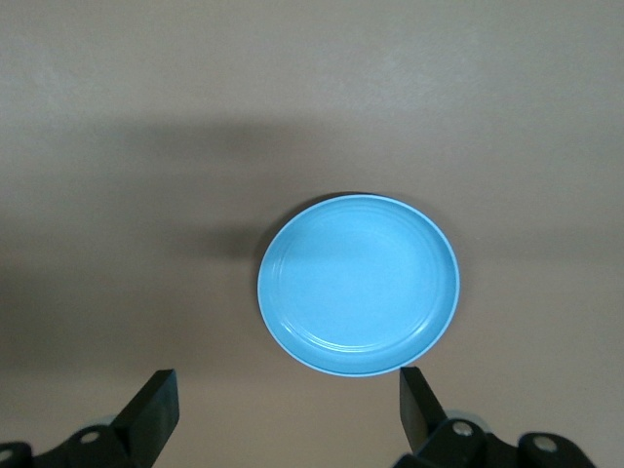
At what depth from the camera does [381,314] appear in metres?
0.395

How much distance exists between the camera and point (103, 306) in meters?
0.406

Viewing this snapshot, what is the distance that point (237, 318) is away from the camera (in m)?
0.407

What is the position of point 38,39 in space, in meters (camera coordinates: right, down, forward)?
(-0.239, -0.170, 0.324)

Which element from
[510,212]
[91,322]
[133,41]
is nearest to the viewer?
[133,41]

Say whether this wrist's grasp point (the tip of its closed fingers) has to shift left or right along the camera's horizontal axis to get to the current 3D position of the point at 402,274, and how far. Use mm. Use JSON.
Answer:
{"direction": "right", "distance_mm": 99}

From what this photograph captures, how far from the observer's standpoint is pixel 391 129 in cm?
34.1

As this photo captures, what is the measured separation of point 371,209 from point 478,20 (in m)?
0.180

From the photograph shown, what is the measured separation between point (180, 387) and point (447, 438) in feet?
1.334

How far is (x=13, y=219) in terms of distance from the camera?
37.7 cm

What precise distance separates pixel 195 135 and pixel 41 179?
0.161 m

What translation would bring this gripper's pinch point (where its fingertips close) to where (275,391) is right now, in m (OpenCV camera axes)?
(-0.034, 0.121, 0.272)

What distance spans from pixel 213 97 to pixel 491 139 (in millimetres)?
255

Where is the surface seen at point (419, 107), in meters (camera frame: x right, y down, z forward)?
(0.094, -0.114, 0.335)

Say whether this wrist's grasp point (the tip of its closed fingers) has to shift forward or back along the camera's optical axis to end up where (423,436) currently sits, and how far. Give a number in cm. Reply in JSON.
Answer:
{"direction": "back", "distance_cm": 4.8}

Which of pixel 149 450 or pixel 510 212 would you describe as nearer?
pixel 149 450

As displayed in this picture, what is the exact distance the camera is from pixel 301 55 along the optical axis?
32.4 cm

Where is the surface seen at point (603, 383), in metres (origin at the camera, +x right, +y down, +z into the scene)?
(0.325, 0.167, 0.421)

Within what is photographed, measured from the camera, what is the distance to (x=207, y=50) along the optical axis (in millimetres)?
324

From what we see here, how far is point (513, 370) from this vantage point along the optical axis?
1.372 ft

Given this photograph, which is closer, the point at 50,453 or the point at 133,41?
the point at 50,453

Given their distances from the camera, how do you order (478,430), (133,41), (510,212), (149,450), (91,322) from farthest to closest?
(91,322), (510,212), (133,41), (149,450), (478,430)

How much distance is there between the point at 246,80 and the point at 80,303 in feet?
0.968

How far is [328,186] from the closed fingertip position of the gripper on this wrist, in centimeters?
22.4

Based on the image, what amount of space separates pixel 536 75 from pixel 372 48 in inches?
5.69

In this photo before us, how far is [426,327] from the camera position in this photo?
15.24 inches

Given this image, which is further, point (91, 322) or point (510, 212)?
point (91, 322)
